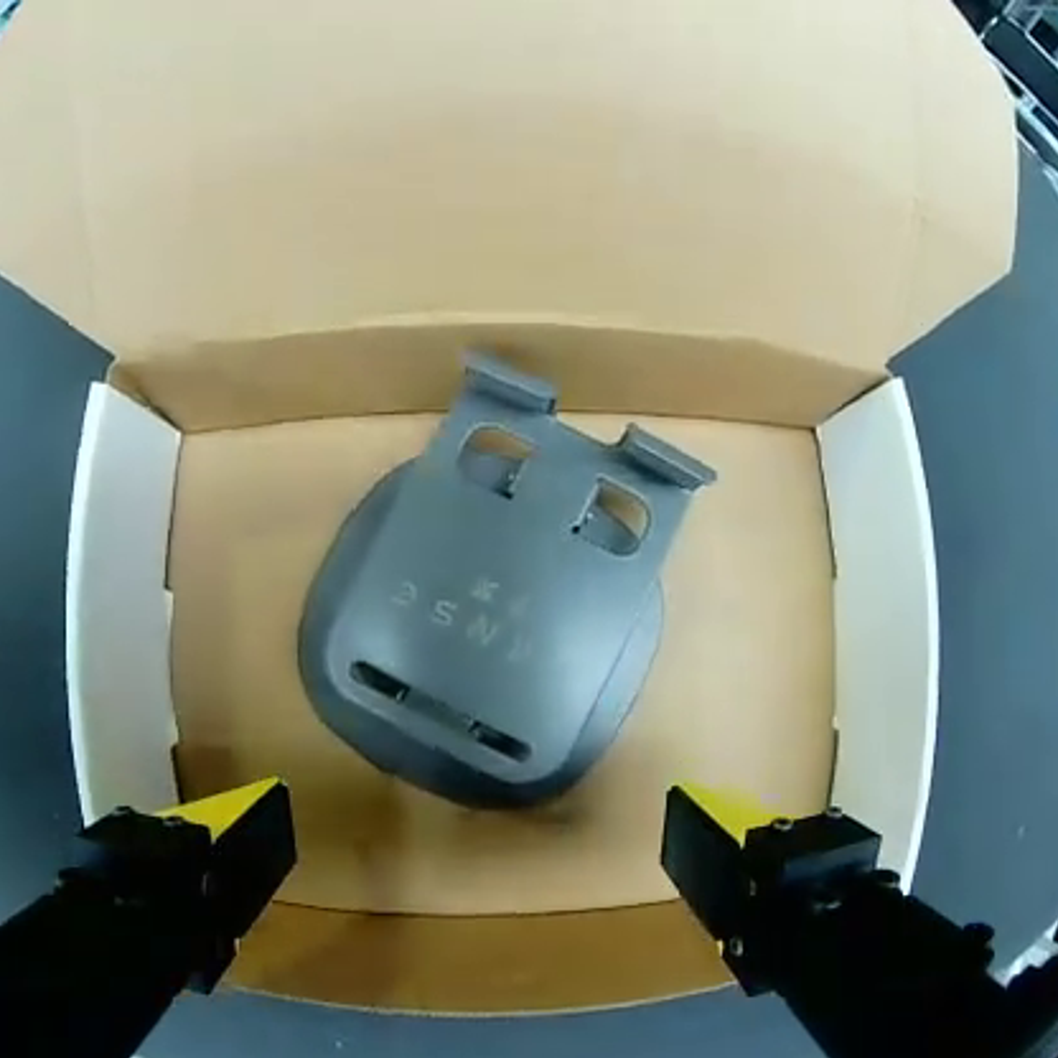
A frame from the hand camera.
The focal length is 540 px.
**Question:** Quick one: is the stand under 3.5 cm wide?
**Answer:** nope

